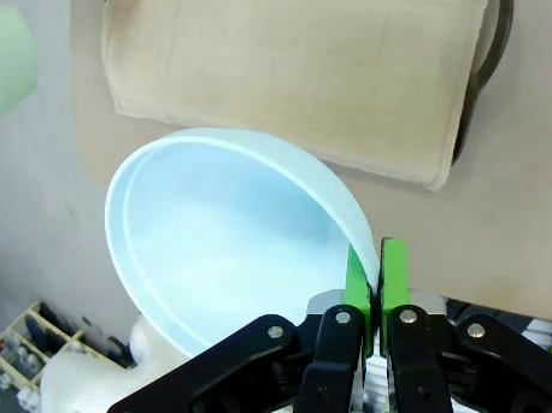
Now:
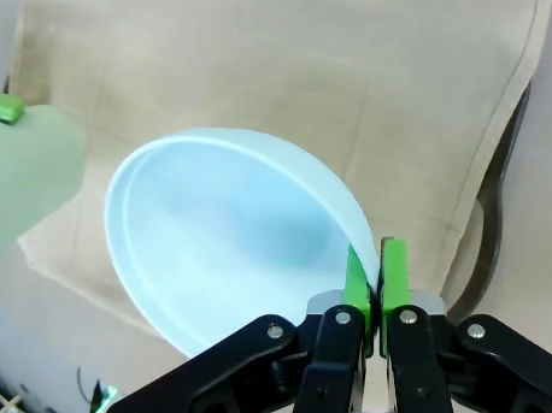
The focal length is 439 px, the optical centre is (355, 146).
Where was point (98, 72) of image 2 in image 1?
out of view
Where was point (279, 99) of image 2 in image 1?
out of view
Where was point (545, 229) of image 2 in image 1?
out of view
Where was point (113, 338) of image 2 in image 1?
hidden
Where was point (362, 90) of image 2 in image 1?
out of view
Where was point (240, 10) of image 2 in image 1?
out of view
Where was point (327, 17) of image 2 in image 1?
out of view
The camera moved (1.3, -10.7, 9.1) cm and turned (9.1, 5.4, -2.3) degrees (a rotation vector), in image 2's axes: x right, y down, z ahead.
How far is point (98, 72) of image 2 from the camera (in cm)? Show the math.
Match in image 1: out of view, so can't triangulate
Estimated depth ≈ 31.9 cm
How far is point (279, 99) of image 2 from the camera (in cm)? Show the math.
Match in image 1: out of view, so can't triangulate
Estimated depth ≈ 28.9 cm
